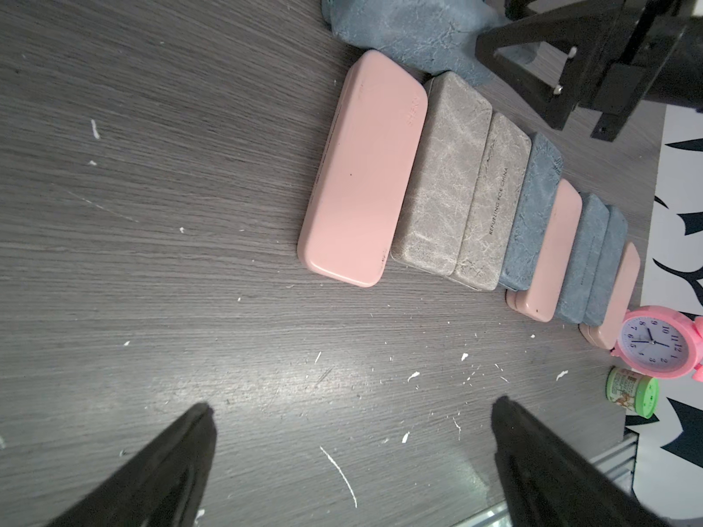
How far away from the viewer does the point at [330, 269] sit?
20.9 centimetres.
How far away from the viewer does the point at [458, 175] sit?
26.1 centimetres.
How far away from the viewer does the point at [88, 242] sit?
16.7 centimetres.
How far away from the viewer does the point at [355, 276] sit?
21.9 centimetres.
How far away from the viewer does the point at [503, 471] sit?
9.3 centimetres.
How far away from the viewer does the point at [587, 445] sit?
52.3 centimetres.
